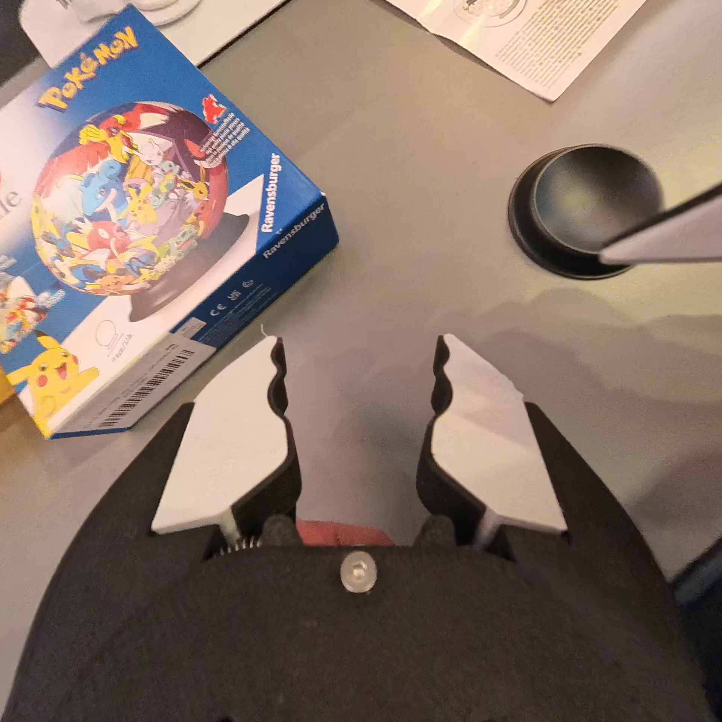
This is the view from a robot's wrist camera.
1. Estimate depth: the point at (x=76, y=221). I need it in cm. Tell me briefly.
From the lens, the point at (x=76, y=221) is about 17.2 centimeters away.
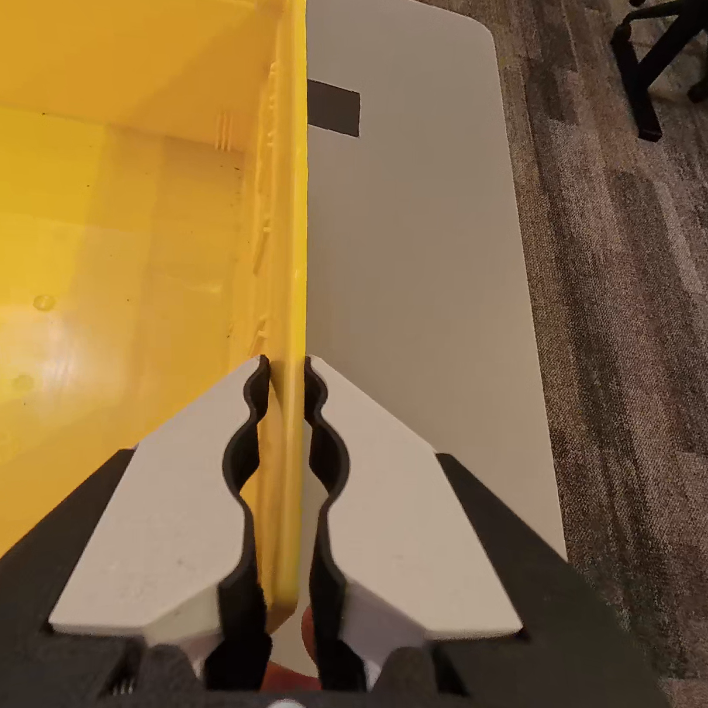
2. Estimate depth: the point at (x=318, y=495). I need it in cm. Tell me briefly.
From the lens, the point at (x=318, y=495) is about 21.5 centimeters away.
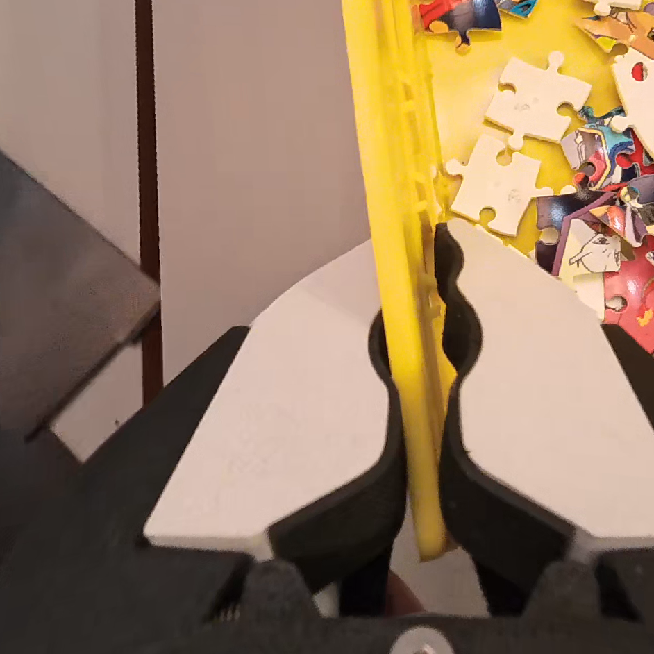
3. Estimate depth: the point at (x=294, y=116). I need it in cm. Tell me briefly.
From the lens, the point at (x=294, y=116) is about 20.8 centimeters away.
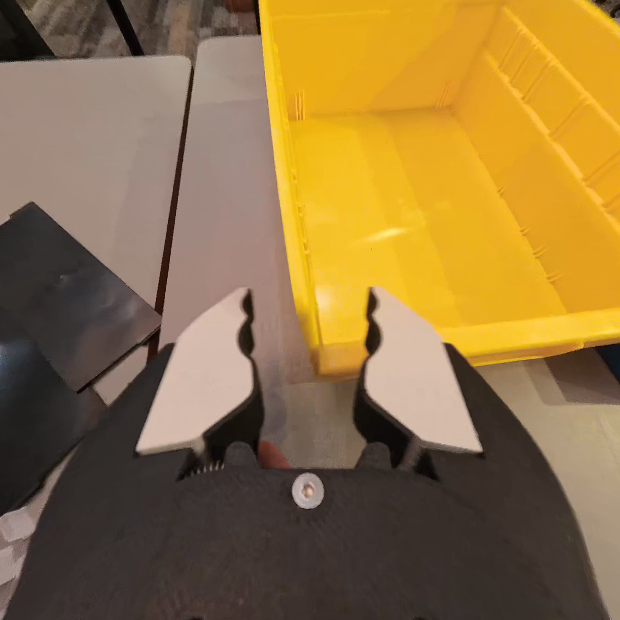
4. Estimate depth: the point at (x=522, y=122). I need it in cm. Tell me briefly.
From the lens, the point at (x=522, y=122) is about 21.0 centimeters away.
